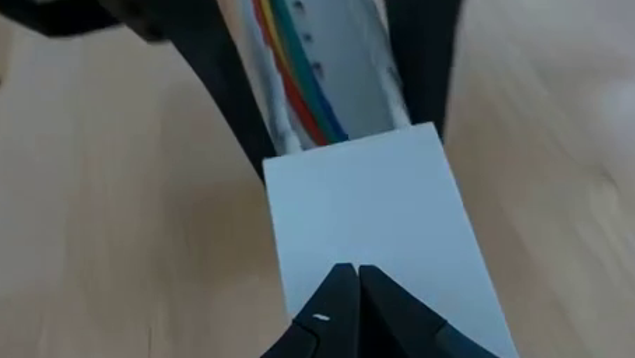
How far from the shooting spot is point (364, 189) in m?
0.120

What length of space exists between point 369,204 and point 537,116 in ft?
0.384

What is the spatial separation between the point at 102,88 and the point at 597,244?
234 millimetres

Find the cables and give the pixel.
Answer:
(281, 69)

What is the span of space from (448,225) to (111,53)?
0.705 ft

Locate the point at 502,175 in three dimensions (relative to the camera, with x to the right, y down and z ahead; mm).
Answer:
(73, -1, 183)

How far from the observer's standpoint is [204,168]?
0.656 feet

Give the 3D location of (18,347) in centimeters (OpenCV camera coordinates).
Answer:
(-11.2, 6.3, 16.3)

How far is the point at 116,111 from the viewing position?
0.738 feet

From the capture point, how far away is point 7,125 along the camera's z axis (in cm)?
22.9

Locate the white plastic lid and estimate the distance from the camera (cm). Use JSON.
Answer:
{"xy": [381, 221], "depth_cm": 11.5}

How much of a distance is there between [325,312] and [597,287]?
0.123m

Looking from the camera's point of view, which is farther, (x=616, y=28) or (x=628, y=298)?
(x=616, y=28)

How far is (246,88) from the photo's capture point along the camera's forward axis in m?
0.126

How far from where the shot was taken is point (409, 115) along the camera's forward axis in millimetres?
145

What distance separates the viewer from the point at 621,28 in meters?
0.219

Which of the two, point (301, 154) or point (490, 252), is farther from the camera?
point (490, 252)

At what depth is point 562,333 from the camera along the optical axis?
14.8 centimetres

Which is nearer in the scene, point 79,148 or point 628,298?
point 628,298
